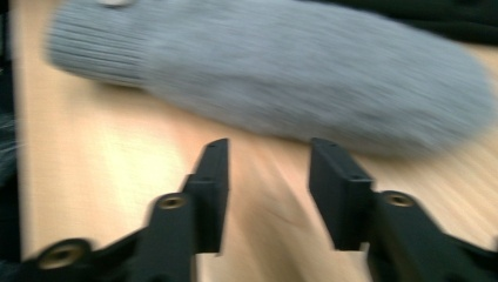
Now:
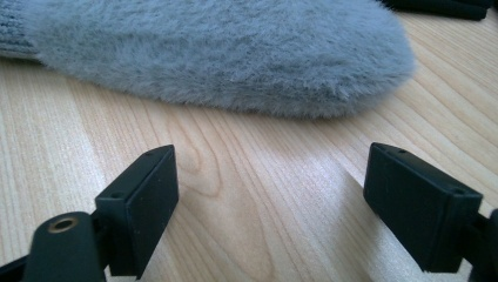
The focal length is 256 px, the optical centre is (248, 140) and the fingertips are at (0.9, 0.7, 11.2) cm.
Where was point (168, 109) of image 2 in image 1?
[252, 138]
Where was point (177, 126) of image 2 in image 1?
[259, 154]
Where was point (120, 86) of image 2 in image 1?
[212, 116]
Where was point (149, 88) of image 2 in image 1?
[239, 121]
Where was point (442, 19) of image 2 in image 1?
out of view
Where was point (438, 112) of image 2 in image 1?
out of view
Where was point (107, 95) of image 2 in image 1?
[198, 122]
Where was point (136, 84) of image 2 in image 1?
[228, 116]
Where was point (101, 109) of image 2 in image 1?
[191, 133]
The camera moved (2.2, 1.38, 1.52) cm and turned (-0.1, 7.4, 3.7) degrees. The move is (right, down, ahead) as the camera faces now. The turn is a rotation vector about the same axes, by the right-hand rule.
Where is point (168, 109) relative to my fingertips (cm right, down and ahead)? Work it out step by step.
Match in image 1: (252, 138)
Lens distortion: small
With the camera's turn undone = (252, 138) rotated by (0.1, -7.4, -3.7) degrees = (219, 138)
Shift in x = 219 − 168 = 51 px
Pixels from centre = 219 − 248 = -29 px
Depth = (focal length × move right − pixels from centre × move ahead) / shift = (256 × 2.2 − (-29) × 1.52) / 51 = (563.2 − (-44.08)) / 51 = 607.28 / 51 = 11.9 cm
Right of the camera = (x − centre x) × depth / focal length = (168 − 248) × 11.9 / 256 = -3.7 cm
Down from the camera = (y − centre y) × depth / focal length = (109 − 140) × 11.9 / 256 = -1.4 cm
Offset = (right, down, depth) − fingertips = (-3.7, -1.4, 11.9) − (0.9, 0.7, 11.2) = (-4.6, -2.1, 0.7) cm
Between the fingers? maybe
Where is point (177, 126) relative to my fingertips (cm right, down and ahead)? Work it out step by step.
Match in image 1: (259, 154)
Lens distortion: small
With the camera's turn undone = (259, 154) rotated by (0.1, -7.4, -3.7) degrees = (227, 154)
Shift in x = 227 − 177 = 50 px
Pixels from centre = 227 − 248 = -21 px
Depth = (focal length × move right − pixels from centre × move ahead) / shift = (256 × 2.2 − (-21) × 1.52) / 50 = (563.2 − (-31.92)) / 50 = 595.12 / 50 = 11.9 cm
Right of the camera = (x − centre x) × depth / focal length = (177 − 248) × 11.9 / 256 = -3.3 cm
Down from the camera = (y − centre y) × depth / focal length = (126 − 140) × 11.9 / 256 = -0.7 cm
Offset = (right, down, depth) − fingertips = (-3.3, -0.7, 11.9) − (0.9, 0.7, 11.2) = (-4.2, -1.4, 0.7) cm
Between the fingers? maybe
